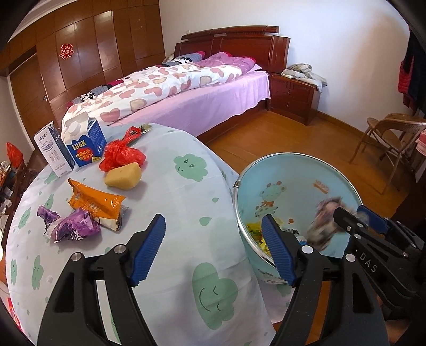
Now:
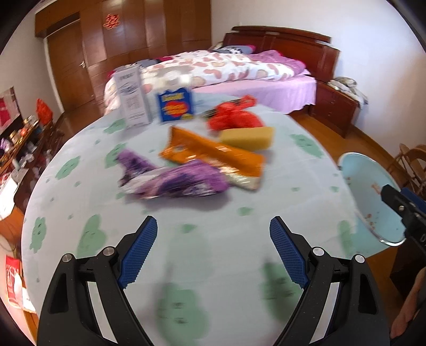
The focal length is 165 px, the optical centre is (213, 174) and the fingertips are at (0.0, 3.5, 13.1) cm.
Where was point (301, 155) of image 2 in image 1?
[175, 182]
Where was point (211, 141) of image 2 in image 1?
[91, 188]
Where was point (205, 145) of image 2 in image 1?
[85, 193]
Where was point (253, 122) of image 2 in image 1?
[129, 158]
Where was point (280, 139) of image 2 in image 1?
[160, 167]
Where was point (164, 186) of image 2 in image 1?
[59, 233]
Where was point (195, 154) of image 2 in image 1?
[84, 201]
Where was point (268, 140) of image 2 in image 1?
[129, 179]
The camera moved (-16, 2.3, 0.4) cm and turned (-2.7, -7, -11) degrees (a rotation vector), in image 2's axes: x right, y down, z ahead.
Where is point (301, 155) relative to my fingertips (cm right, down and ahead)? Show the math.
Match in image 1: (175, 182)
Lens distortion: too large to triangulate
Estimated depth ≈ 22.6 cm
Right of the camera ≈ 13.5 cm
Down from the camera ≈ -3.1 cm
From the fingertips = (right, down, depth) - fingertips = (13.5, -3.1, 22.6) - (0.0, 3.5, 13.1) = (13.5, -6.6, 9.5) cm
Between the fingers? no
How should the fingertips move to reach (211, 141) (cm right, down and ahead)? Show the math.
Match in image 1: (91, 188)
Lens distortion: too large to triangulate
Estimated depth ≈ 21.7 cm
Right of the camera ≈ -0.2 cm
Down from the camera ≈ -4.5 cm
From the fingertips = (right, down, depth) - fingertips = (-0.2, -4.5, 21.7) - (0.0, 3.5, 13.1) = (-0.2, -8.0, 8.6) cm
Between the fingers? no
